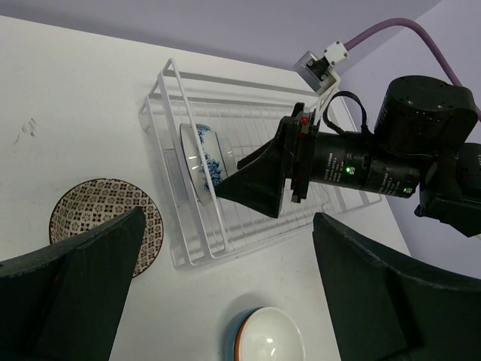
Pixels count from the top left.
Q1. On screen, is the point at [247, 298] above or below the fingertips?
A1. below

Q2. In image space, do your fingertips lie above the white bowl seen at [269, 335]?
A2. yes

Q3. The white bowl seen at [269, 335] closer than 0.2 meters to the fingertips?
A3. no

